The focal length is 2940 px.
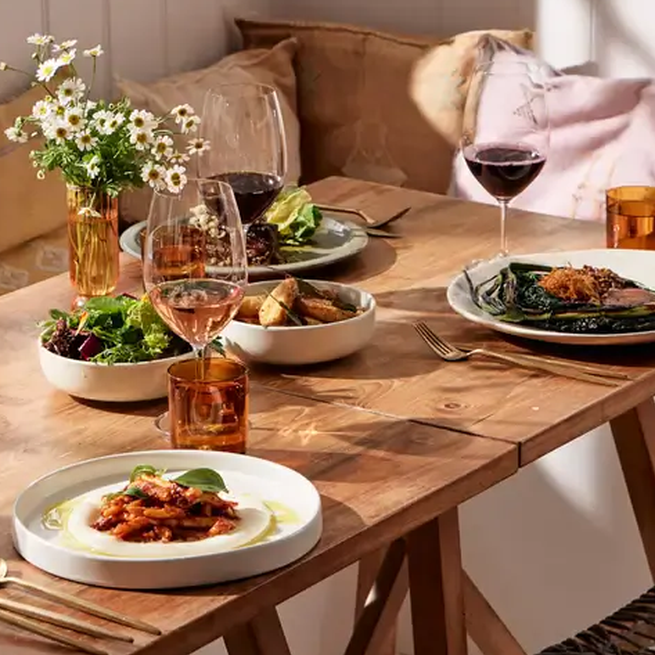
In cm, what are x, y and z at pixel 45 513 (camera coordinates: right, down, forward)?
(-25, 17, 262)

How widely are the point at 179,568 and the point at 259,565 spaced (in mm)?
77

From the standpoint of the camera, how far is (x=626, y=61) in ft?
18.1

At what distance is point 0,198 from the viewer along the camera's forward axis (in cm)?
486

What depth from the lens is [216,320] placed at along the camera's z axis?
295cm

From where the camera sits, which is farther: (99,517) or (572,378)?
(572,378)

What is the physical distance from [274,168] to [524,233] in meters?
0.56

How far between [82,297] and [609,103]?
6.23 ft

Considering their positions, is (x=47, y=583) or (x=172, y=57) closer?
(x=47, y=583)

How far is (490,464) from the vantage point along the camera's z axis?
2853 millimetres

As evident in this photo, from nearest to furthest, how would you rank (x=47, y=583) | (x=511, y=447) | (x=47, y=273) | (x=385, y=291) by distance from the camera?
(x=47, y=583), (x=511, y=447), (x=385, y=291), (x=47, y=273)

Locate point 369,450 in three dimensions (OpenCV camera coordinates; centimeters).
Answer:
(4, 12, 289)

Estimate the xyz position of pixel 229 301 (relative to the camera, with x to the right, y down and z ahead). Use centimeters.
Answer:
(-10, -3, 294)

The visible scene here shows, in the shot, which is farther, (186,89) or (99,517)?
(186,89)

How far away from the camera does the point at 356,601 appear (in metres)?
4.78

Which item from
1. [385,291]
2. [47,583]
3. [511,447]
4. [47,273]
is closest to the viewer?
[47,583]

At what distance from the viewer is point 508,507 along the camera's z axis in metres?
5.06

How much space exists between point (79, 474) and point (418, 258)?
1.27 m

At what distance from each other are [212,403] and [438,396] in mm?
372

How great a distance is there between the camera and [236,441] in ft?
9.37

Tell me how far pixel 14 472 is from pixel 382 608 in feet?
3.94

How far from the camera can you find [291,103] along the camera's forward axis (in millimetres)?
5733

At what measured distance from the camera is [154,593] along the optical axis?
7.94 ft
